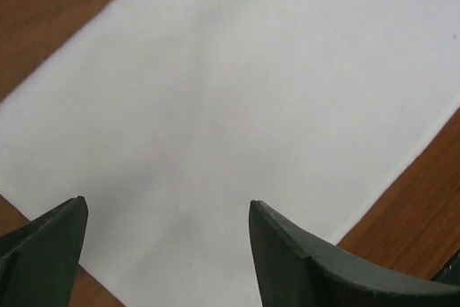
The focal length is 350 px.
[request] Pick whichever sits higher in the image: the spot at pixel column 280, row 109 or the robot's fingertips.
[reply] The spot at pixel column 280, row 109.
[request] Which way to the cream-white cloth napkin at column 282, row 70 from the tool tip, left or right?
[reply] Right.
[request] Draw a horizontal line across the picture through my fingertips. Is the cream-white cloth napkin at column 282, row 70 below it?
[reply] No.
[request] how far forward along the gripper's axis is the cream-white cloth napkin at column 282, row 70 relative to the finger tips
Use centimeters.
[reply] 13.3 centimeters.
